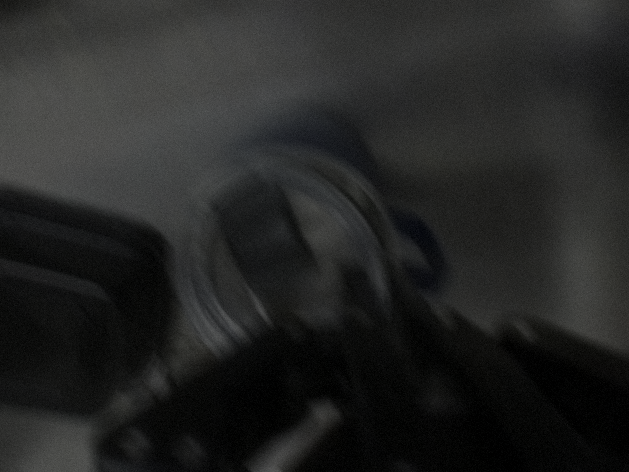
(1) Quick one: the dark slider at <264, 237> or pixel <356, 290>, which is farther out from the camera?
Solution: The dark slider at <264, 237>, by depth.
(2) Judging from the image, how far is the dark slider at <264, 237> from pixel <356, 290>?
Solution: Looks like 2.2 inches.
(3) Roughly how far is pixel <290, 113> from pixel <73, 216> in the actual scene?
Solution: Close to 5.9 inches.
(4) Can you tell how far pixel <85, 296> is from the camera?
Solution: Around 10.5 inches.
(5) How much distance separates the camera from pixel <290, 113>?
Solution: Roughly 10.3 inches.
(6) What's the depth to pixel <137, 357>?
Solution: Roughly 12.4 inches.
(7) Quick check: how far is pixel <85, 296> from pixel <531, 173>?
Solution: 10.3 inches
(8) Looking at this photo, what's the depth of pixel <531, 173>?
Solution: Somewhere near 11.1 inches.
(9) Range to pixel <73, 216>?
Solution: It's roughly 11.5 inches from the lens.
